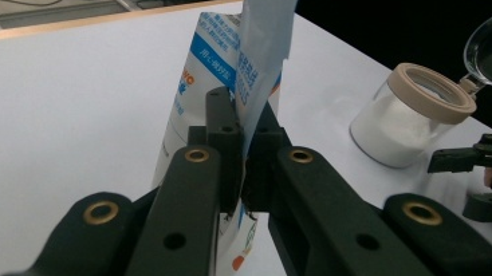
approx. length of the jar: 4.6 inches
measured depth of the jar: 11.3 inches
